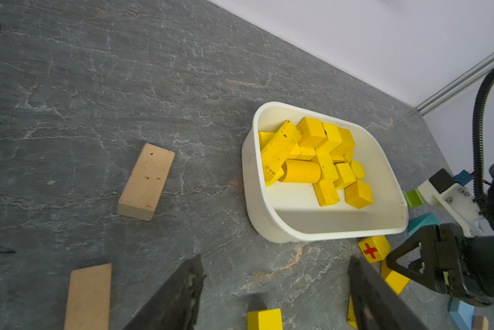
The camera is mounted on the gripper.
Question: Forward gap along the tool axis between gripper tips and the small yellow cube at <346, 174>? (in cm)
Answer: approx. 23.4 cm

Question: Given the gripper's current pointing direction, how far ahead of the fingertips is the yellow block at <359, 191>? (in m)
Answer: approx. 0.220 m

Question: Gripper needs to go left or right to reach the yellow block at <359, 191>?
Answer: right

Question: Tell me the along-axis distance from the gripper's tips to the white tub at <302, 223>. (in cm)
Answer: approx. 16.5 cm

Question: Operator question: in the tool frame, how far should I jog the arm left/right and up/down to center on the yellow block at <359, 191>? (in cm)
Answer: 13.7 cm right, 13.6 cm down

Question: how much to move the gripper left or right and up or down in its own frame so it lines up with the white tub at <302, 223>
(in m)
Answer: 0.043 m right, 0.141 m down

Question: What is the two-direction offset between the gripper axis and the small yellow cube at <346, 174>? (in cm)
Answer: 11.7 cm right, 11.6 cm down

